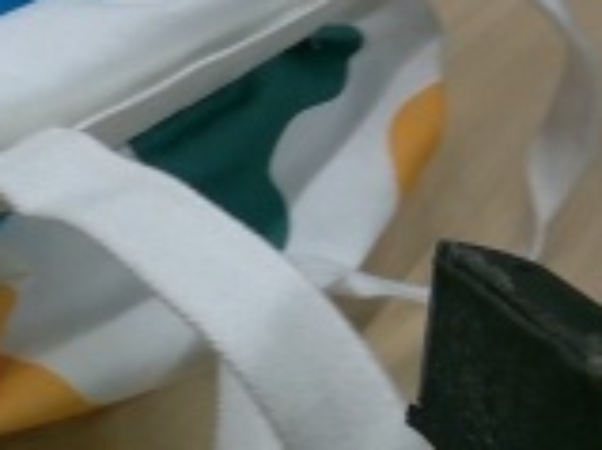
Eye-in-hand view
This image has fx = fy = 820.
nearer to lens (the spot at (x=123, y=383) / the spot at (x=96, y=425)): The spot at (x=123, y=383).
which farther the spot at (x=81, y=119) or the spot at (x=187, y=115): The spot at (x=187, y=115).
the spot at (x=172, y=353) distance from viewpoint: 0.20 meters.
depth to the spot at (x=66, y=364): 0.18 meters.
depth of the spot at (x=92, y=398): 0.18 meters.
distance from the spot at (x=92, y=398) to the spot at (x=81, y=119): 0.06 meters.
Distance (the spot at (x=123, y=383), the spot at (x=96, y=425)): 0.06 meters.
